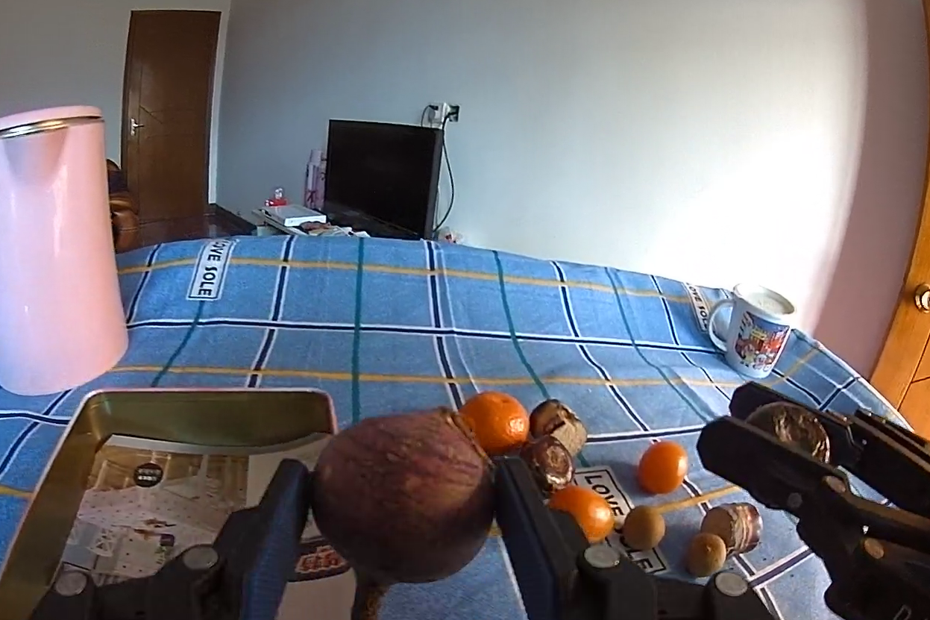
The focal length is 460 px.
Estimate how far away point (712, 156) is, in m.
0.980
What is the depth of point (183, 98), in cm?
343.7
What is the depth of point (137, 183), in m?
3.517
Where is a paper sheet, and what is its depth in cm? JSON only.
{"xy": [176, 499], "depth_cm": 22.3}
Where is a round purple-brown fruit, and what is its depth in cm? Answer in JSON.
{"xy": [402, 503], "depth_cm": 10.3}
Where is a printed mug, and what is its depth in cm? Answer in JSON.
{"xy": [752, 327], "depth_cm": 43.4}
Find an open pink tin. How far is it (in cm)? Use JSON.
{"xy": [115, 432], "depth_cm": 24.4}
